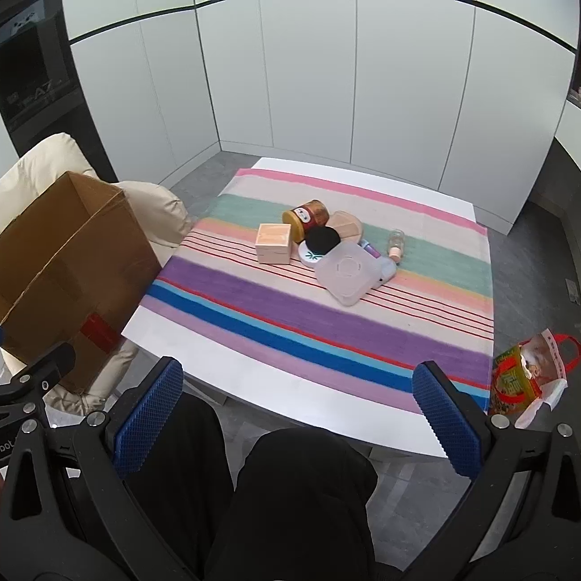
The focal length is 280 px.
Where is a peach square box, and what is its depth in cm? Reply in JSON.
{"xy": [275, 242], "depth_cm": 41.6}
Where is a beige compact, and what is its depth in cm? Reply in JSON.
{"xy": [345, 224], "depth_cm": 43.4}
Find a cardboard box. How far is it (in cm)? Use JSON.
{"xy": [65, 273], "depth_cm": 27.5}
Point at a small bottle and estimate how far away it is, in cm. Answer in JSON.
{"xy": [395, 245], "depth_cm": 43.7}
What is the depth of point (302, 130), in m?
1.29
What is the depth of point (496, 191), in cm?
98.0
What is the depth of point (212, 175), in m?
1.48
